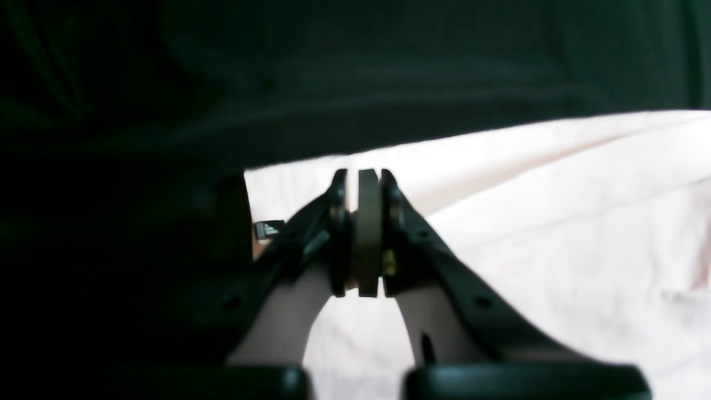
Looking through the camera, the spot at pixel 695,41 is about 221 millimetres away.
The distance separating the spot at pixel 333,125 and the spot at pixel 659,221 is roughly 234 millimetres.
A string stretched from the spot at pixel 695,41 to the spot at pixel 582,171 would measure 141 millimetres.
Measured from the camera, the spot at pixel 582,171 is 208 millimetres away.
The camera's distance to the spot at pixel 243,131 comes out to 208 millimetres.
